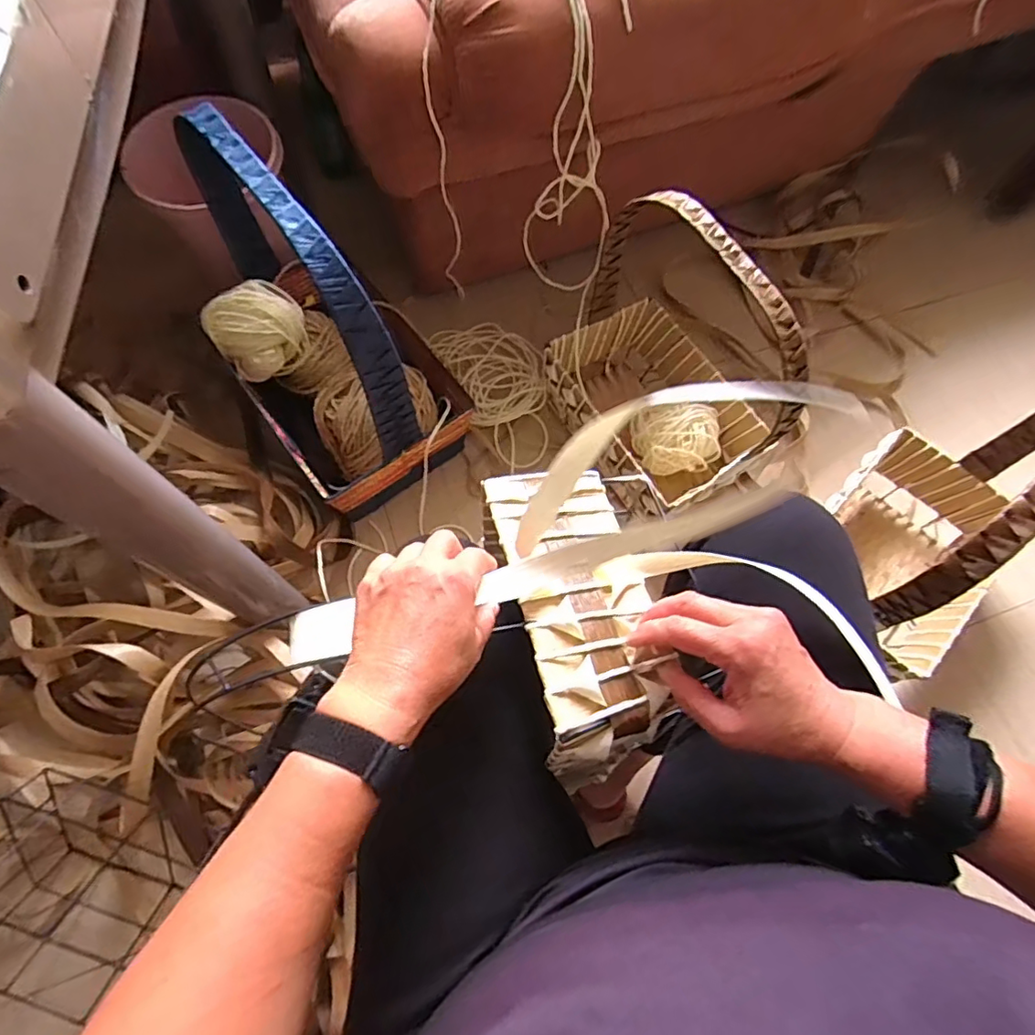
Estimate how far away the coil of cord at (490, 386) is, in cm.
105.8
